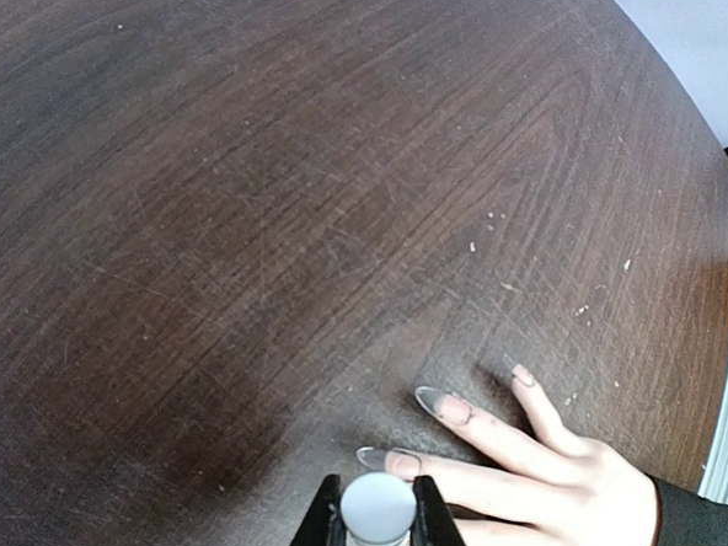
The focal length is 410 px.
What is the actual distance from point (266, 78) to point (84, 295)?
4.51 inches

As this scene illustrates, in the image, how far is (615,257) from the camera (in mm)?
222

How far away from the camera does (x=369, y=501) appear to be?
2.92 inches

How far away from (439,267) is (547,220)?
78mm

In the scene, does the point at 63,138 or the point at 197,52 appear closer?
the point at 63,138

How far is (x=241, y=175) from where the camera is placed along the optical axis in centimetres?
14.9

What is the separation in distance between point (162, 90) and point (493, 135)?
6.38 inches

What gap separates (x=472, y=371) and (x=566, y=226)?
0.104 m

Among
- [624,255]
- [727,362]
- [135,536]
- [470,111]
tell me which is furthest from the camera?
[727,362]

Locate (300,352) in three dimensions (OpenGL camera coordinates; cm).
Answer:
(-2.2, -2.8, -14.1)

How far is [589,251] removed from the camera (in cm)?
21.2

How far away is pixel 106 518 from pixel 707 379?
38.7cm

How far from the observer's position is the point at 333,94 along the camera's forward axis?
173 mm

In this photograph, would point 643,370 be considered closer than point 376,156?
No

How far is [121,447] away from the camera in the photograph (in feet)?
0.364

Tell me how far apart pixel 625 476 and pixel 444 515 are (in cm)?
14.3

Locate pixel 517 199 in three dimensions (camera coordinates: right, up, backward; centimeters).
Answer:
(7.7, 3.7, -19.8)

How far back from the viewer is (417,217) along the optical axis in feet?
0.567

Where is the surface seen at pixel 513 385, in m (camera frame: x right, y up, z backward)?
(0.060, -0.045, -0.156)

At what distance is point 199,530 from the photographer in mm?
113

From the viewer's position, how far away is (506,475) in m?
0.134

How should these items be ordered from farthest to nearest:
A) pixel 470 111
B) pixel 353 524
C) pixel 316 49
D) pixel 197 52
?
pixel 470 111 > pixel 316 49 > pixel 197 52 > pixel 353 524

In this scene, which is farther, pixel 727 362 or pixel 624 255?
pixel 727 362
